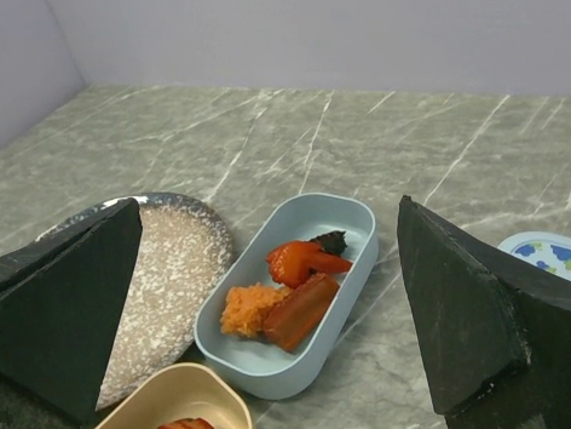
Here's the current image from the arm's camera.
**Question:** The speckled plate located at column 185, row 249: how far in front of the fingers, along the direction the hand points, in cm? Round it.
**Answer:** Estimated 16 cm.

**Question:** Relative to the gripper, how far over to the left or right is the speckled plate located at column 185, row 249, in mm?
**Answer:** Roughly 97 mm left.

